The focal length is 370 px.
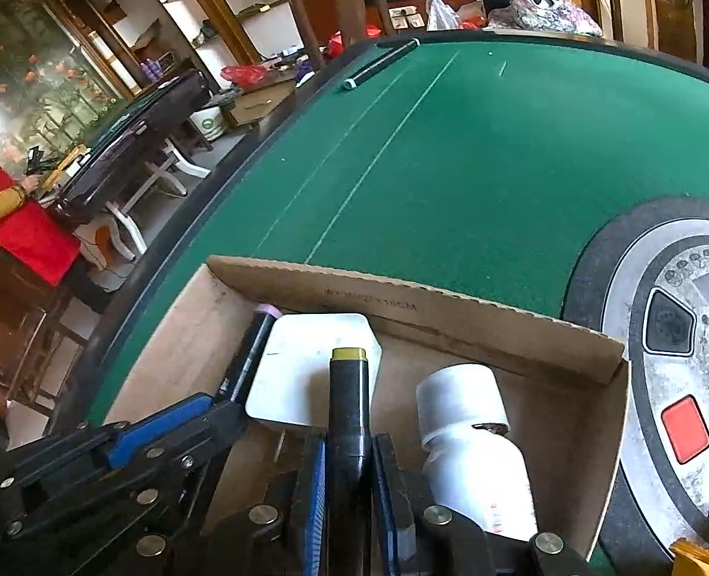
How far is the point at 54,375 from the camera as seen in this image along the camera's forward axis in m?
1.483

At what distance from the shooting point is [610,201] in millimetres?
171

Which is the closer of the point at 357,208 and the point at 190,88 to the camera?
the point at 357,208

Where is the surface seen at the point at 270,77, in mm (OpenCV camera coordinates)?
(-520, -1396, 2068)

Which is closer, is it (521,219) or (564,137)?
(521,219)

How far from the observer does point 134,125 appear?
1.217m

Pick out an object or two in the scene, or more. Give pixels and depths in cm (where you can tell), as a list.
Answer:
- cardboard box [498,313]: 11.5 cm
- white charger [313,366]: 13.9 cm
- round grey weight plate [707,366]
- yellow cap [347,390]: 11.7 cm

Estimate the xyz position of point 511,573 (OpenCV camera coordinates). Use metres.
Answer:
(0.035, 0.059, 0.055)

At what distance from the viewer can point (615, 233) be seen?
0.517 ft

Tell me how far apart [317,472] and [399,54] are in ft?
1.550

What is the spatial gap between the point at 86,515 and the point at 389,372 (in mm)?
123

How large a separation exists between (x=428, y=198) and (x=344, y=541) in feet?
0.615

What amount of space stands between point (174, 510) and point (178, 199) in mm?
2492

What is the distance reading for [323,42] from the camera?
2042mm

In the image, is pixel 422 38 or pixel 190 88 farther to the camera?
pixel 190 88

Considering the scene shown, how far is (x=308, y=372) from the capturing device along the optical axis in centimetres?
13.9

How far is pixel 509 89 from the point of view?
277 millimetres

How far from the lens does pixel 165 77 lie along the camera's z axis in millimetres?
2410
